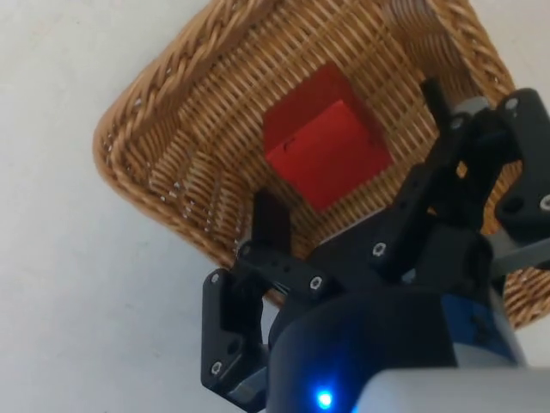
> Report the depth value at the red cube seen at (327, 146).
264 mm
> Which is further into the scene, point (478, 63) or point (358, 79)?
point (358, 79)
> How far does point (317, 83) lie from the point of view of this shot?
283 mm
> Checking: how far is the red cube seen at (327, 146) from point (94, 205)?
190 mm
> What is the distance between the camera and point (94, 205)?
371 mm
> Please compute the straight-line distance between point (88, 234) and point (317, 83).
210 mm
